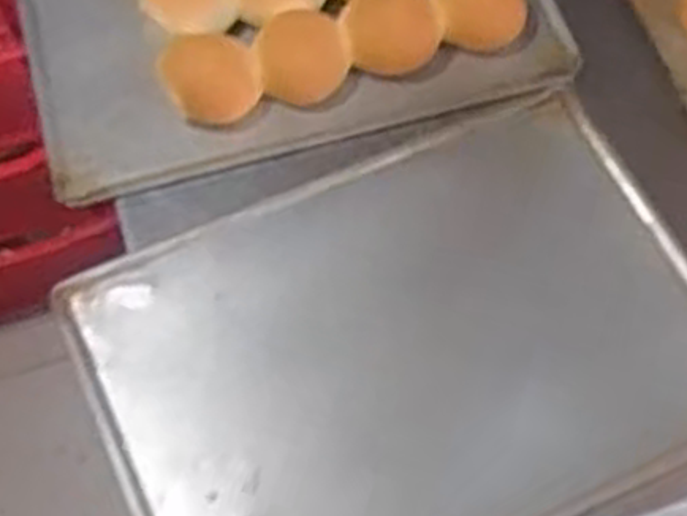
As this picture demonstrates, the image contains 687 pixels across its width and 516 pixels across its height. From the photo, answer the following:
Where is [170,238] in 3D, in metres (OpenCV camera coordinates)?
(-0.137, -0.016, 0.931)

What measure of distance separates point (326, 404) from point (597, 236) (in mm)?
256

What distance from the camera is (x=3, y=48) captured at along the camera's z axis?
126.7 centimetres

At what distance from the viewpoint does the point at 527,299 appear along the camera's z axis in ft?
3.001

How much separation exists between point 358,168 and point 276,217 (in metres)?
0.080

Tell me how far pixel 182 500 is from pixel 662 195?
0.455m

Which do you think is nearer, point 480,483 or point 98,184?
point 480,483

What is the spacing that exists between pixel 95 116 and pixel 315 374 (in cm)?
29.7

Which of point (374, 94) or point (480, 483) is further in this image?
point (374, 94)

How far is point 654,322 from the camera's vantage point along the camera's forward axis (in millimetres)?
888

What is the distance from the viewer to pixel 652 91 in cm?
99.4

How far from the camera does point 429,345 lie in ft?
2.967

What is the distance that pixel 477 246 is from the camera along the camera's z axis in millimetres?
937

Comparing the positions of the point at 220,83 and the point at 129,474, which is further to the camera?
the point at 220,83

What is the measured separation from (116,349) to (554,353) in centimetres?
33.6

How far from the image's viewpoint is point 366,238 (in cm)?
94.7

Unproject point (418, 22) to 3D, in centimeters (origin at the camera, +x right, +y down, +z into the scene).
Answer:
(6.4, -20.1, 98.7)

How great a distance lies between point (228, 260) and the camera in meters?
0.933

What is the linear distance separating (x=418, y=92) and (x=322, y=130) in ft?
0.293

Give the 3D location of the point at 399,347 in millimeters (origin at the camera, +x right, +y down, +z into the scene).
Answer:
(44, 70, 906)

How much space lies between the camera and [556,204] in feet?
3.079
